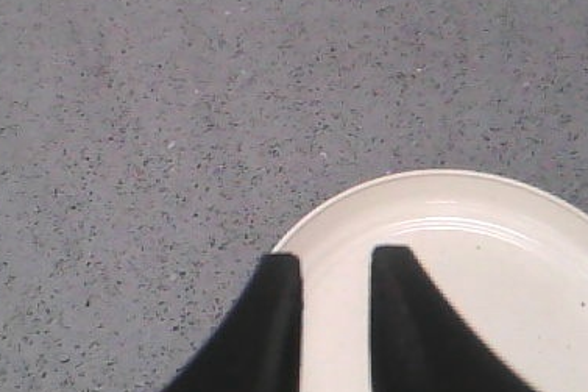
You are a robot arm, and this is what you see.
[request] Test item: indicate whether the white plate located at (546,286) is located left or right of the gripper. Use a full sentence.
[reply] In the photo, the white plate located at (546,286) is found to the right of the gripper.
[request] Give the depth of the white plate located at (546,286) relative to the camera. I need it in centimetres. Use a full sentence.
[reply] The depth of the white plate located at (546,286) is 37.4 cm.
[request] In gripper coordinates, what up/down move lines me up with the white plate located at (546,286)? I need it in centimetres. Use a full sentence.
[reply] The up/down move of the end effector in its own frame that lines it up with the white plate located at (546,286) is 14.6 cm down.
